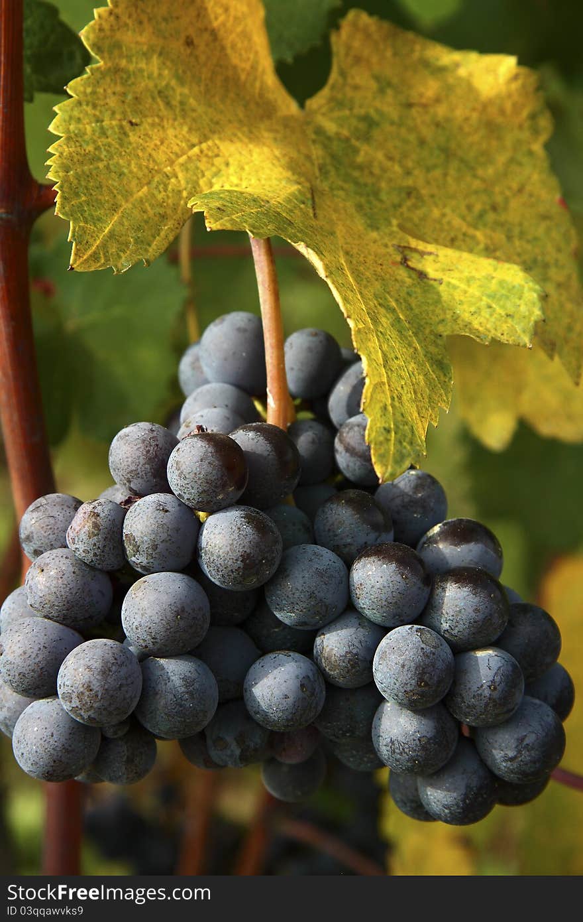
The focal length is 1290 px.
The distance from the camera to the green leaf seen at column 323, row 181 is twenty-six centimetres.
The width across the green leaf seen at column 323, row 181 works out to ten centimetres.
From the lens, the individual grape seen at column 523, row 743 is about twenty-two centimetres away.
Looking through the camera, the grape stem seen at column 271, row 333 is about twenty-four centimetres away.
